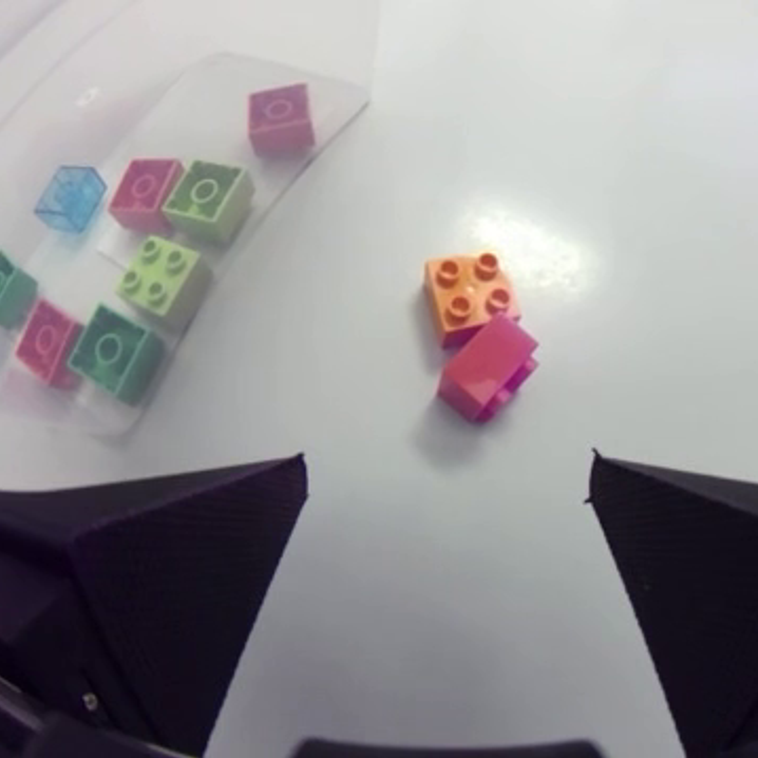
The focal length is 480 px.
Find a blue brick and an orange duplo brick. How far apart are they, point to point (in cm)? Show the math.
Blue brick: pixel (79, 193), depth ≈ 17.0 cm
Orange duplo brick: pixel (469, 288), depth ≈ 18.7 cm
Gap across the image ≈ 19.1 cm
Depth gap = 18.7 − 17.0 = 1.7 cm
Straight-line distance = √(gap across the image² + depth gap²) = √(19.1² + 1.7²) = 19.2 cm
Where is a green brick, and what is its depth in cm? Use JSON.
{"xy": [117, 351], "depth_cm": 16.1}
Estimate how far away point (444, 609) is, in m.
0.164
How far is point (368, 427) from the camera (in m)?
0.186
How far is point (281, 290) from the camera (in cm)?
20.2
